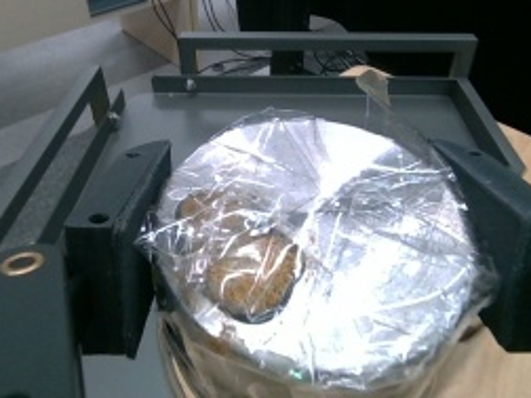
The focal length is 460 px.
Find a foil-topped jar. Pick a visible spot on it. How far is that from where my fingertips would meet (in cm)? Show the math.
Where the fingertips would meet: pixel (289, 176), depth ≈ 11.4 cm
Foil-topped jar: pixel (327, 279), depth ≈ 7.0 cm
Ahead = object depth − fingertip depth = 7.0 − 11.4 = -4.4 cm
Right of the fingertips ≈ 0.2 cm
Down from the fingertips ≈ 1.3 cm
Total distance = √(ahead² + right² + down²) = √((-4.4)² + 0.2² + 1.3²) = 4.6 cm
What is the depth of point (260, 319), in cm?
6.7
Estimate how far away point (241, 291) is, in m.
0.07
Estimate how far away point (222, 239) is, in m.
0.07
